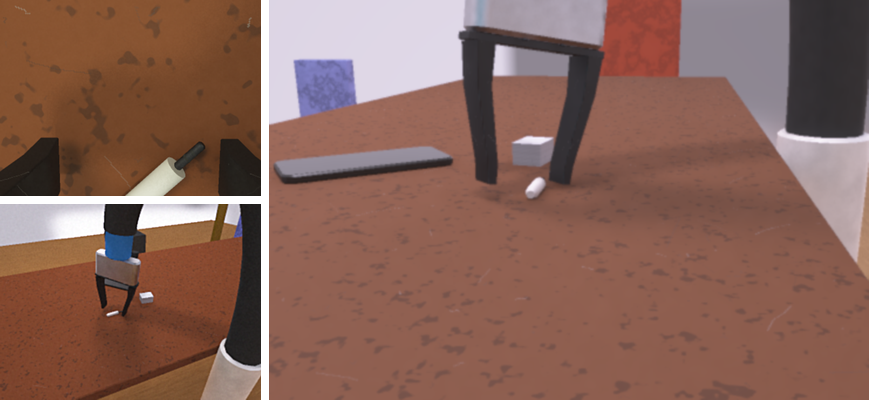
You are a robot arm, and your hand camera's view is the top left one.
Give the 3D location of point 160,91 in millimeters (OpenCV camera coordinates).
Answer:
(11, -3, 149)

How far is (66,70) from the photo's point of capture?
15.4 centimetres

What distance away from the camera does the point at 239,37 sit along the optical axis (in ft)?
0.454

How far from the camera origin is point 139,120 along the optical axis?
0.154 metres

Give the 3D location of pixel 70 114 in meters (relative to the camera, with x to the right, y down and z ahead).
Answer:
(-0.024, 0.006, 0.159)

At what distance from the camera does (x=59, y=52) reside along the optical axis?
5.98 inches

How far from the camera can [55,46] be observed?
151 millimetres

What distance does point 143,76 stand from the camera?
14.9cm

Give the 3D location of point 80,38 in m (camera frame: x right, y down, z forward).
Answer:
(-0.019, -0.023, 0.149)

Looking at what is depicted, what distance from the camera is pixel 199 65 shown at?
0.472 ft

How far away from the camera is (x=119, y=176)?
0.534ft

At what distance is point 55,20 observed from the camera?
0.487 feet
